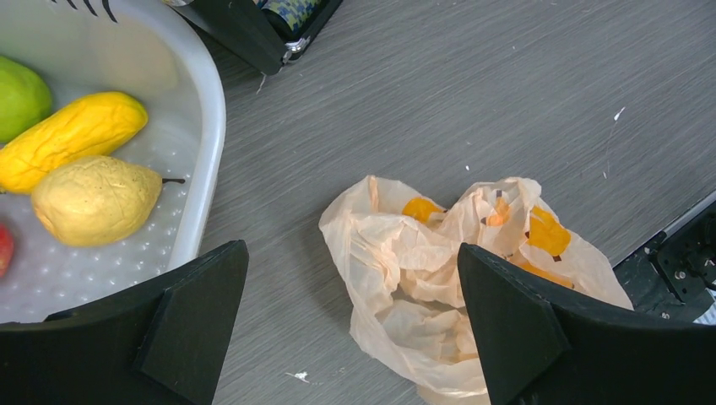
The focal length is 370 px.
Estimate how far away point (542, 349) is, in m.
0.082
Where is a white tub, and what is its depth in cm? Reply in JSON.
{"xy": [207, 110], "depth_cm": 22.0}
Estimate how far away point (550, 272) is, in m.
0.279
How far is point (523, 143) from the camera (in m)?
0.431
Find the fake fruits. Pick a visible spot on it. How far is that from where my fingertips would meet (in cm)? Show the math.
Where the fingertips would meet: at (350, 248), depth ~ 14.9 cm
Fake fruits: at (93, 198), depth ~ 26.1 cm
Ahead = object depth - fingertip depth = 26.1 - 14.9 = 11.2 cm
Right of the fingertips ~ -18.8 cm
Down from the fingertips ~ -2.2 cm
Distance = sqrt(ahead**2 + right**2 + down**2) = sqrt(11.2**2 + (-18.8)**2 + (-2.2)**2) = 22.0 cm
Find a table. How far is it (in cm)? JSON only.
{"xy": [473, 93], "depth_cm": 42.8}
